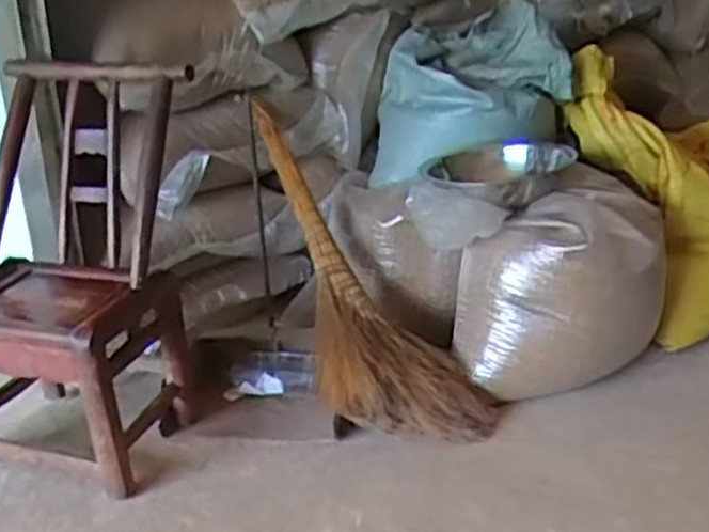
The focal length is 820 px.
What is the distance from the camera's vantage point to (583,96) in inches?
68.80

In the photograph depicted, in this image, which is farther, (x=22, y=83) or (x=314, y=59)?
(x=314, y=59)

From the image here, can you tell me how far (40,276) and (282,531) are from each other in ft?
2.042

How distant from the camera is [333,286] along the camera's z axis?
1.515 metres

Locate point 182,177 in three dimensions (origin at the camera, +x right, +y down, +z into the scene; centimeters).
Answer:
(-32.9, -16.8, 155.6)

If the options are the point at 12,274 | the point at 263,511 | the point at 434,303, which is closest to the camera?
the point at 263,511

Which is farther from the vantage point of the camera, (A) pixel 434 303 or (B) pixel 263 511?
(A) pixel 434 303

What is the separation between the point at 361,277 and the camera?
1580 millimetres

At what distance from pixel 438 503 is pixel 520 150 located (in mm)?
723

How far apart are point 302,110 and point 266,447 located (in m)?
0.715

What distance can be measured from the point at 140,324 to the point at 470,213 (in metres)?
0.591

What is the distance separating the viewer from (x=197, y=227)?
1662 millimetres

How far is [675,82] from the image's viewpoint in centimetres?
233.4

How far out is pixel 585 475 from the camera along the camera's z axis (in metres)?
1.275

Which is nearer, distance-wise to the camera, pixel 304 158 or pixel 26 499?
pixel 26 499

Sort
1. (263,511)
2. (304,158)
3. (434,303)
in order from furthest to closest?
(304,158) > (434,303) > (263,511)

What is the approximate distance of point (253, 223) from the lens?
166.7cm

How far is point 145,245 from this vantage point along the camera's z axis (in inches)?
51.23

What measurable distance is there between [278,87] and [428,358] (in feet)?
2.126

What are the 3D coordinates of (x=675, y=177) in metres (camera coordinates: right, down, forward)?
(0.642, -0.176, 1.644)

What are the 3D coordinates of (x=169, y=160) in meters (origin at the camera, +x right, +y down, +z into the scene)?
(-0.370, -0.210, 1.630)

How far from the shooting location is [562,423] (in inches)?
54.76

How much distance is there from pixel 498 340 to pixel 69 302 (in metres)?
0.731
